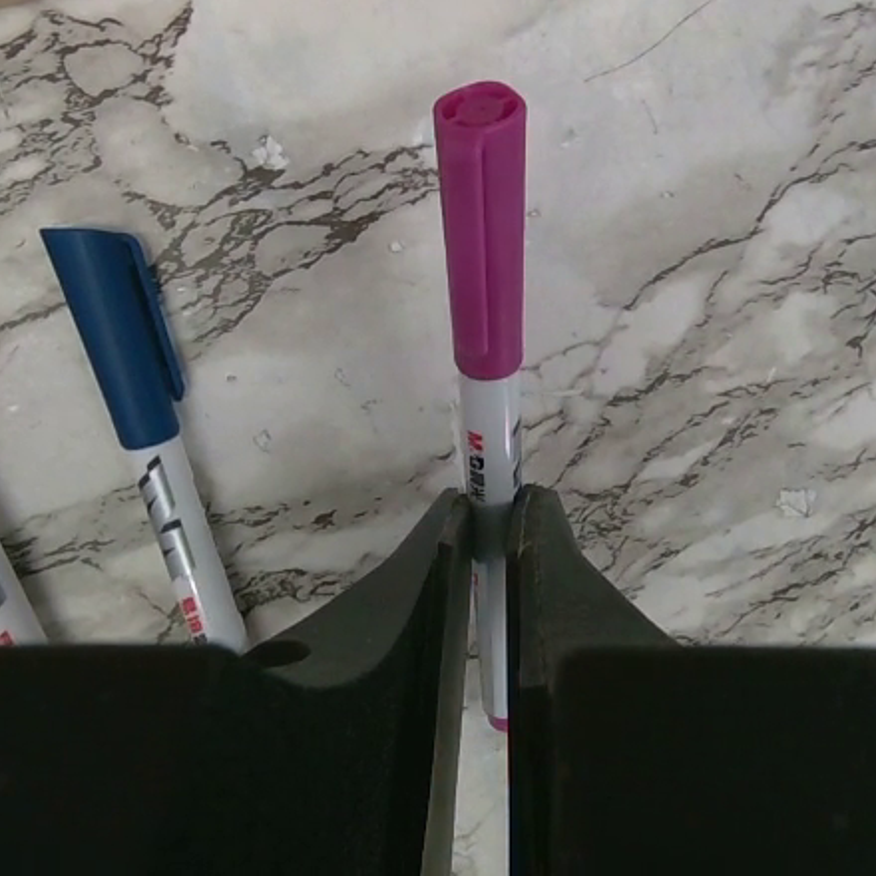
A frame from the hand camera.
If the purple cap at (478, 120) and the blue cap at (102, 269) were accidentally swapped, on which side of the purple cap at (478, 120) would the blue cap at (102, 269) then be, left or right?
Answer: right
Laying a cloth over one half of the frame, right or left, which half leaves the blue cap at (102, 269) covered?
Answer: left
